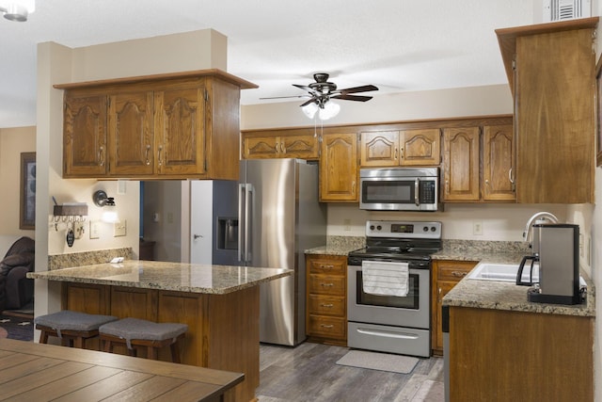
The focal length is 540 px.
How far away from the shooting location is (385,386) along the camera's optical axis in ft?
12.8

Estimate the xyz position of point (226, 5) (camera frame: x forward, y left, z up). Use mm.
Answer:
(2977, 411, 1076)

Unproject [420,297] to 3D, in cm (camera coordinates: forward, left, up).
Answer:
(463, -103, -82)

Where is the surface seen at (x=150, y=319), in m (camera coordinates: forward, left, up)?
(3.23, 0.90, -0.71)

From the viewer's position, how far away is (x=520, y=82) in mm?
2355

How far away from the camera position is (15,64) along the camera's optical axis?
4.32 metres

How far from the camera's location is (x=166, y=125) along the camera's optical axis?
11.3 feet

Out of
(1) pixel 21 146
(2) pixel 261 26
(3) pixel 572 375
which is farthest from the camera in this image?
(1) pixel 21 146

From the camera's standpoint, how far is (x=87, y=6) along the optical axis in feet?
9.89

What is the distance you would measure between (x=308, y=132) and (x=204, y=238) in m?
1.48

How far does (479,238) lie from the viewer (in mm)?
5070

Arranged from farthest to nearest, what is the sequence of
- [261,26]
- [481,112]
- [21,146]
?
[21,146] → [481,112] → [261,26]

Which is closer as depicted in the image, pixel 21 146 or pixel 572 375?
pixel 572 375

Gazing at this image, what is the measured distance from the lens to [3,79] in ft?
16.0

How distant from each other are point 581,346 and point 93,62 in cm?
342

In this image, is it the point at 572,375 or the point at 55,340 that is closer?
the point at 572,375

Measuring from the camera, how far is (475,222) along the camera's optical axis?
200 inches

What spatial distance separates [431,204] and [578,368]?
2.76 metres

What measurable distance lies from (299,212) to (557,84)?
2.96 m

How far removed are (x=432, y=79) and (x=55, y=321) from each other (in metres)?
3.49

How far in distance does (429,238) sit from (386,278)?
72 cm

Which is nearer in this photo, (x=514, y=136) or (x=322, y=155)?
(x=514, y=136)

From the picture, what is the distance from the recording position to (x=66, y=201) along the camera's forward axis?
3.71m
